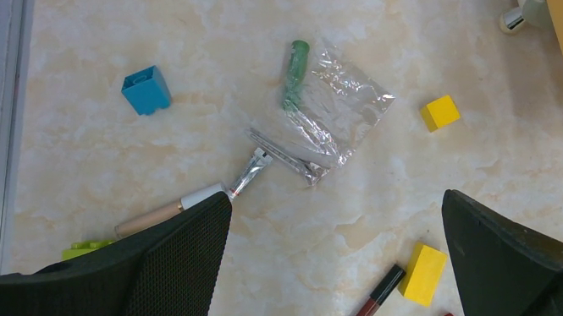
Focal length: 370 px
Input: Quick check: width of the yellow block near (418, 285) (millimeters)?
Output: 29
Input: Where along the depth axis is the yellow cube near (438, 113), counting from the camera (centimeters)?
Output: 34.3
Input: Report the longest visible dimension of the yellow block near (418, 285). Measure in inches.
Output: 1.9
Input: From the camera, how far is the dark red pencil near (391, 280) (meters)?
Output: 0.335
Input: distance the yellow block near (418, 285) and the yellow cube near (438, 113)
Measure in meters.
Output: 0.158
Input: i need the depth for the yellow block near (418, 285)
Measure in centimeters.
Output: 32.4
